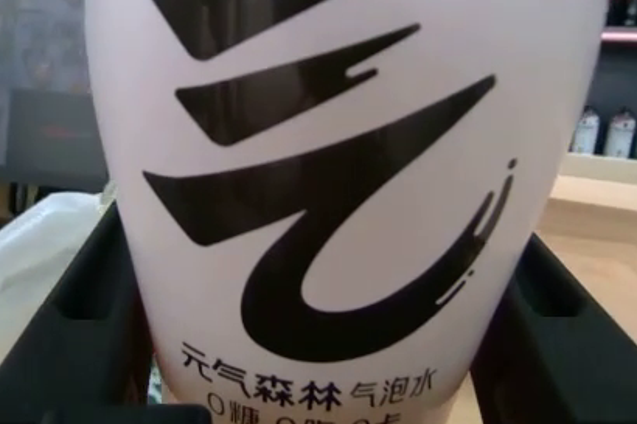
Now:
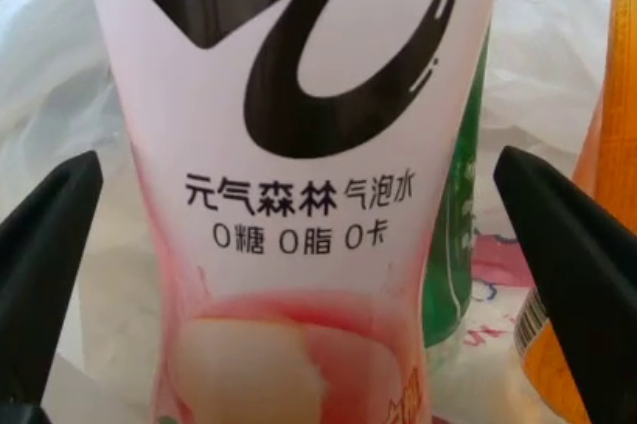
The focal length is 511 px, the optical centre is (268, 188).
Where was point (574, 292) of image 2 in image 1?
on the gripper
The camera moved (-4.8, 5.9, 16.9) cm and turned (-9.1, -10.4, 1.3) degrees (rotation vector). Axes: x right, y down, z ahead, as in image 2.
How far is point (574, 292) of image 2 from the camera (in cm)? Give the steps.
In image 1: it moves with the camera, so can't triangulate
Depth by eye ≈ 9.1 cm
